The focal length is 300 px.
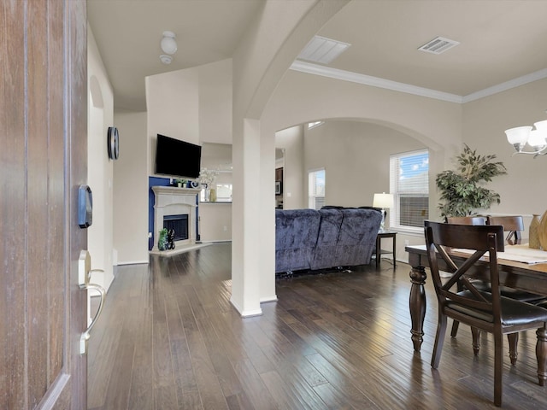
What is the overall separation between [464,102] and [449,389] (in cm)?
450

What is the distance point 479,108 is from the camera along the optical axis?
14.9 feet

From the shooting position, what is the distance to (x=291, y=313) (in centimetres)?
300

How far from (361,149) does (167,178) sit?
4.37 metres

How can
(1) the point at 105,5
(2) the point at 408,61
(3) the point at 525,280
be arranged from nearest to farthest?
(3) the point at 525,280, (1) the point at 105,5, (2) the point at 408,61

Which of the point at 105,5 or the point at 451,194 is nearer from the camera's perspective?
the point at 105,5

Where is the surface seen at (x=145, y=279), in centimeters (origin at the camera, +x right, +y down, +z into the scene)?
(-181, 106, 418)

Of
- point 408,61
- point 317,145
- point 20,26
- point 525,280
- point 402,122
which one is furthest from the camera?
point 317,145

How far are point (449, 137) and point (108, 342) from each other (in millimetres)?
5156

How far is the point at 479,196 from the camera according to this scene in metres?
4.18

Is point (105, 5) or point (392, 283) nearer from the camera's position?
point (105, 5)

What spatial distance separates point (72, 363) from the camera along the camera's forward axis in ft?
2.02

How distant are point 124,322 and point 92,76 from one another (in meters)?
2.28

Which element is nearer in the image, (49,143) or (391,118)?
(49,143)

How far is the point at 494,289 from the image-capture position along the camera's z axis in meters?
1.66

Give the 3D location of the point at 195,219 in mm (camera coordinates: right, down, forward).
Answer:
(-1925, 368, 7277)

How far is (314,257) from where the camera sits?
455cm

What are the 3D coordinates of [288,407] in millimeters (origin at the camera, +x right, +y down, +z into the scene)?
(83, 1129, 1644)

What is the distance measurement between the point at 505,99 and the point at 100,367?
18.6ft

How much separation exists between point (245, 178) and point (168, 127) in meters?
4.25

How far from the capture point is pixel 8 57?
1.27ft

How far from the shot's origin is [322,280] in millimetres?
4250

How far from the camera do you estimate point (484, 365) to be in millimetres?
2061
